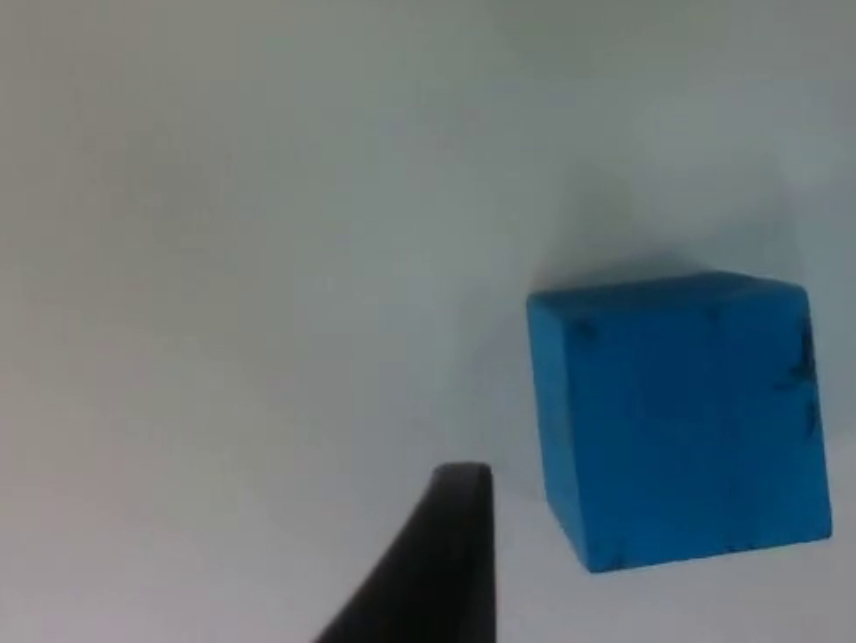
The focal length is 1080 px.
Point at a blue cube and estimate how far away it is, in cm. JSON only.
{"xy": [682, 439], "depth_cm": 20.7}
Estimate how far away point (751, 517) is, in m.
0.208
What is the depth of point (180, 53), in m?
0.239
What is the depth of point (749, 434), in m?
0.208
